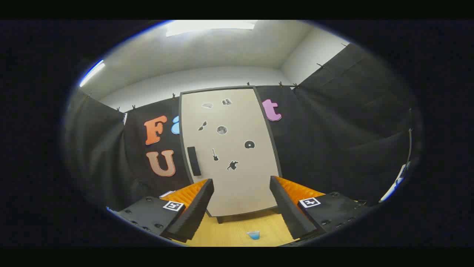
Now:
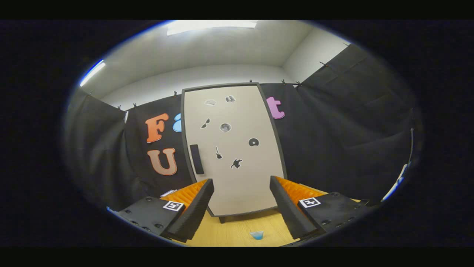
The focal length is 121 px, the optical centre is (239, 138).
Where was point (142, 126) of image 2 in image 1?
[140, 128]
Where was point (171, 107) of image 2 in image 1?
[169, 110]
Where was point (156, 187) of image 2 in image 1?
[154, 189]
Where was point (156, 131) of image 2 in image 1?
[154, 133]
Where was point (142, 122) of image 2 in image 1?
[141, 124]
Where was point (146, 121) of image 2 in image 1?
[145, 123]
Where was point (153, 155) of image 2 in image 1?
[151, 156]
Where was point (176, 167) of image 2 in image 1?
[175, 168]
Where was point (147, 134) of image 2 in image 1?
[146, 136]
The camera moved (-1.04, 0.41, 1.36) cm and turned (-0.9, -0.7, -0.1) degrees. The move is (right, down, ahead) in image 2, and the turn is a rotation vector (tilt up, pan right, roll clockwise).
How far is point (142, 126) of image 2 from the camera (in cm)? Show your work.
Match in image 1: (140, 128)
Lens distortion: too large to triangulate
Depth ≈ 113.6 cm
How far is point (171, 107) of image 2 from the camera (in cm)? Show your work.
Match in image 1: (169, 110)
Lens distortion: too large to triangulate
Depth ≈ 124.4 cm
